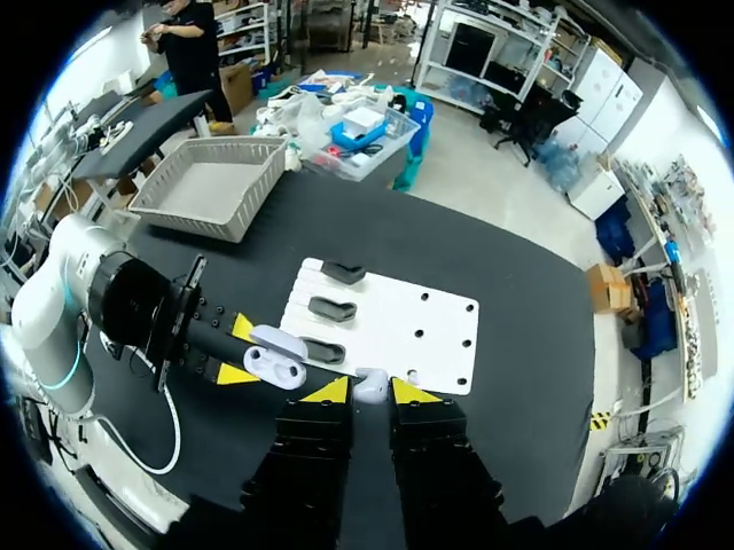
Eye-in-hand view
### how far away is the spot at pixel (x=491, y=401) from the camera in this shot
0.329m

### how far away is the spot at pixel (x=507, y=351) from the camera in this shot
0.365m

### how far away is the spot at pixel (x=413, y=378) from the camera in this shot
0.325m

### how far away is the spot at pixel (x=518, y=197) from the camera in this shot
1.716m

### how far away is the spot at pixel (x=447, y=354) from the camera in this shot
0.346m

